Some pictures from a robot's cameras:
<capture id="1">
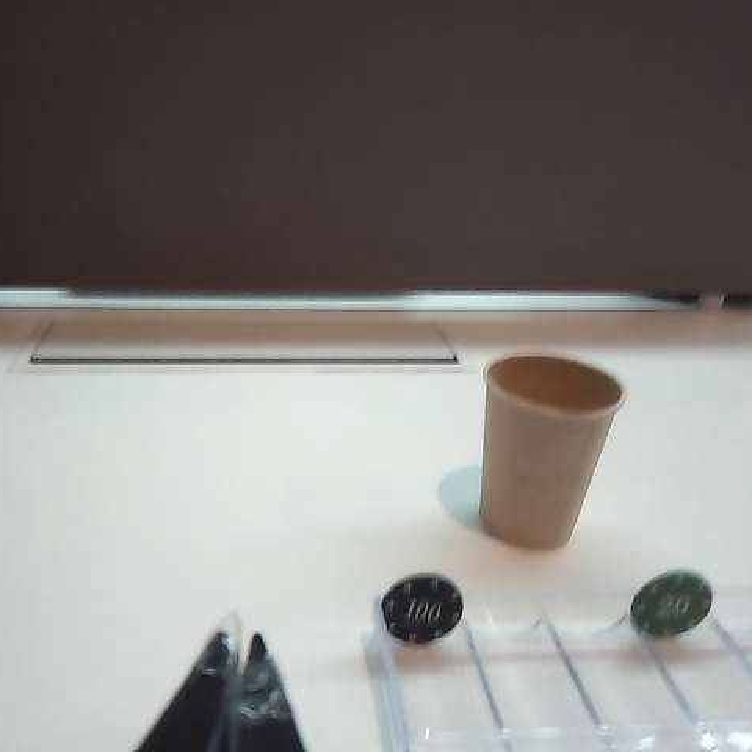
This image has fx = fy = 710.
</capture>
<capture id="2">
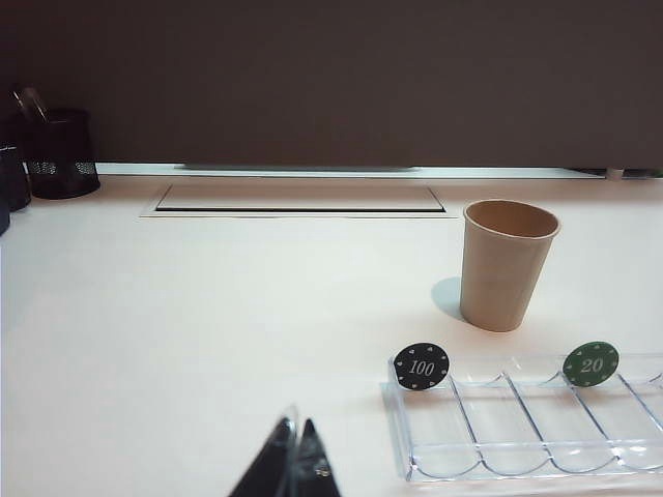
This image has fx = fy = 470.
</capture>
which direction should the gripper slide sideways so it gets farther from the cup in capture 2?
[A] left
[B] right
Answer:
A
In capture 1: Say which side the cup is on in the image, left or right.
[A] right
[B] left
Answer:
A
